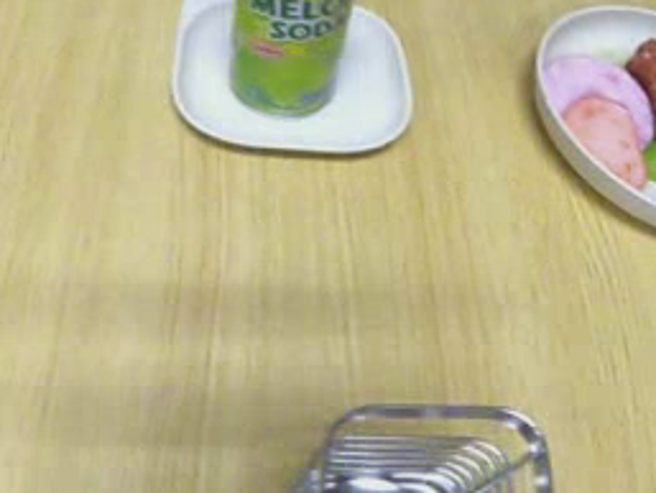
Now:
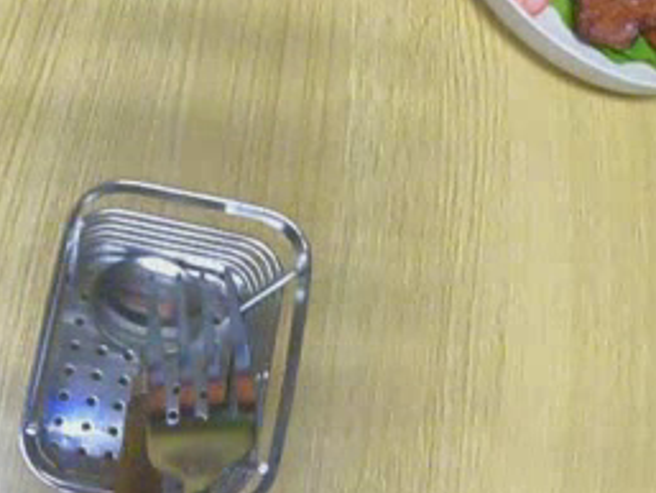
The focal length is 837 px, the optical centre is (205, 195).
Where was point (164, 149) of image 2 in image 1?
[346, 378]
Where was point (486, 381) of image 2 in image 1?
out of view
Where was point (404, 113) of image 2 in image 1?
[553, 306]
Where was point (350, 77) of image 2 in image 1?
[498, 283]
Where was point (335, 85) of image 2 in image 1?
[486, 292]
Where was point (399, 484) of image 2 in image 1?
out of view
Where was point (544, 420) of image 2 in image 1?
out of view
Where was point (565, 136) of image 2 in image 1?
out of view
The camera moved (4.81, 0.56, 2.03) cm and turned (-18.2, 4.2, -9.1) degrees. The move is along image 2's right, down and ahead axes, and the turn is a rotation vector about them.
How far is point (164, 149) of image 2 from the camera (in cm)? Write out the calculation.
Same point in image 1: (346, 378)
Lens distortion: too large to triangulate
Depth ~ 35.7 cm
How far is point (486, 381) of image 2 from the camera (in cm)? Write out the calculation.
Same point in image 1: out of view, so can't triangulate
Depth ~ 34.1 cm
